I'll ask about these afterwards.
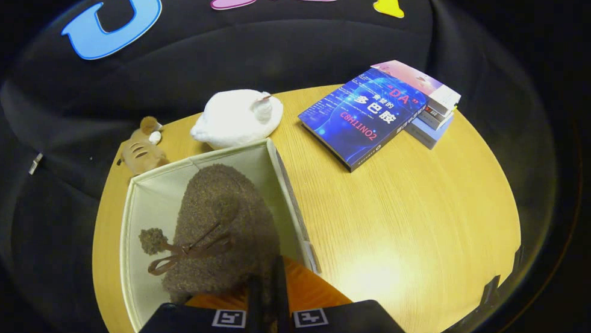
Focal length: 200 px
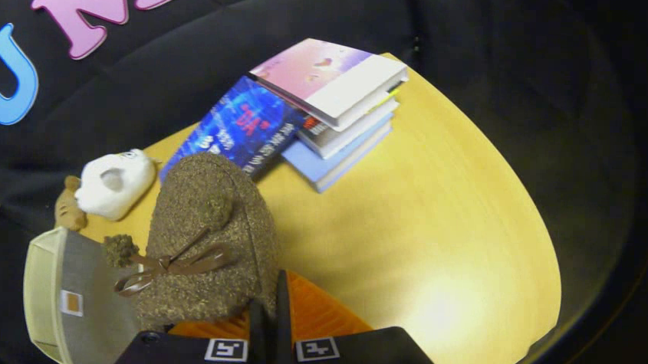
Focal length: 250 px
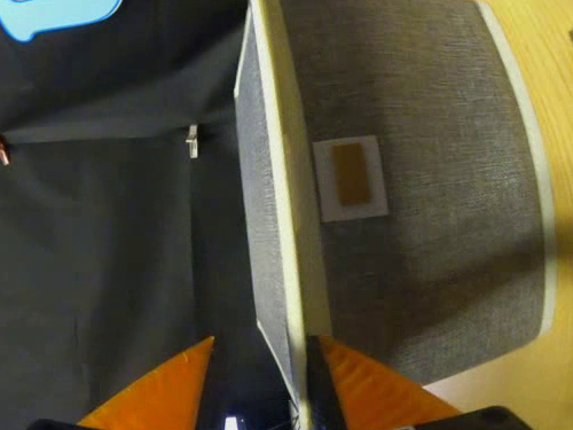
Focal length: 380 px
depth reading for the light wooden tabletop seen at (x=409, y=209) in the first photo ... 30.8 cm
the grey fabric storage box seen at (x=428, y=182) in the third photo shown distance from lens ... 16.7 cm
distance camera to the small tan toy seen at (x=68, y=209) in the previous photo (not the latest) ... 43.1 cm
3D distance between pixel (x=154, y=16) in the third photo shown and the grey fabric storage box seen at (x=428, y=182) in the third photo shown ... 81.1 cm
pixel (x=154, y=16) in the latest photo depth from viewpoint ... 69.9 cm
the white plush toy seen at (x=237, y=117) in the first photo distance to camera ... 32.7 cm
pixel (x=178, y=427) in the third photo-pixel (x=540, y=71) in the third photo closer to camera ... pixel (x=178, y=427) in the third photo
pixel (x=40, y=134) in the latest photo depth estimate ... 107.0 cm
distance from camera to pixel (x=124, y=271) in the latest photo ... 102.2 cm
